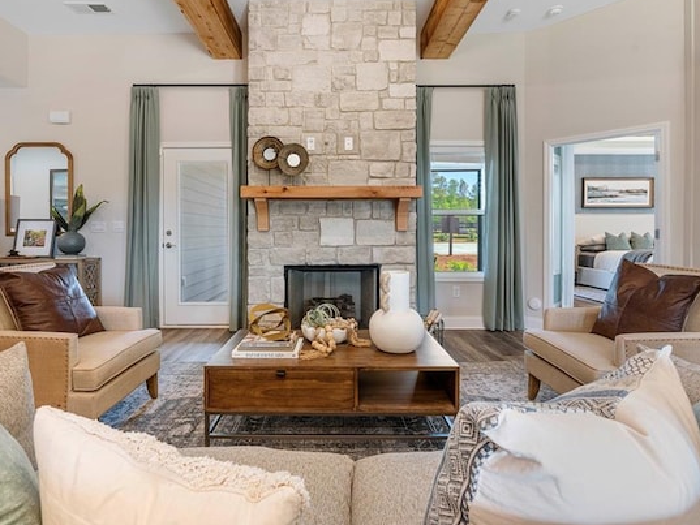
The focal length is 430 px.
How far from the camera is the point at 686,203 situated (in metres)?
3.72

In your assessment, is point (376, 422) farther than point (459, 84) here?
No

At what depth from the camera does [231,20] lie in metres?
4.00

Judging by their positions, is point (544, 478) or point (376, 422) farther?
point (376, 422)

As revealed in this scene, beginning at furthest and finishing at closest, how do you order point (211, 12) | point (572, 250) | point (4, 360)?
point (572, 250) → point (211, 12) → point (4, 360)

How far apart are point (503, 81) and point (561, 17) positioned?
0.74 metres

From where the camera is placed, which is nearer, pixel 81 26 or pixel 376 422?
pixel 376 422

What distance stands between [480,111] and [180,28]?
327 centimetres

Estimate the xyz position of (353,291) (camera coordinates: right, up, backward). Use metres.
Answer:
(0.03, -0.28, -4.19)

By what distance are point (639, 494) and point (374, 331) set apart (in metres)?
1.70

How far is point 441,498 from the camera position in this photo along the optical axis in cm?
60

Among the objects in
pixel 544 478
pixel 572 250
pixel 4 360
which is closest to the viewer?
pixel 544 478

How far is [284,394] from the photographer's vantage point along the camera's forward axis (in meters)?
1.97

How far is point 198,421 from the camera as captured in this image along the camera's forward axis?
2.35m

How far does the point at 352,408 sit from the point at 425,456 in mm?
850

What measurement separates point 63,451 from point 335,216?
12.0 feet

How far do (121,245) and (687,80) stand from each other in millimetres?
5545

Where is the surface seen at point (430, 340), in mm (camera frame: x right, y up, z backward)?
(447, -436, -2414)

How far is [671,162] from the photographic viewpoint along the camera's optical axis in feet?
12.4

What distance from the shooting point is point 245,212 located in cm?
447

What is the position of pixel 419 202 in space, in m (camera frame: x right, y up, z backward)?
(0.73, 0.64, -4.58)

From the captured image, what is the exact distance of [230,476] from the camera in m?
0.47

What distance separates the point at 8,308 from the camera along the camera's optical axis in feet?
6.79
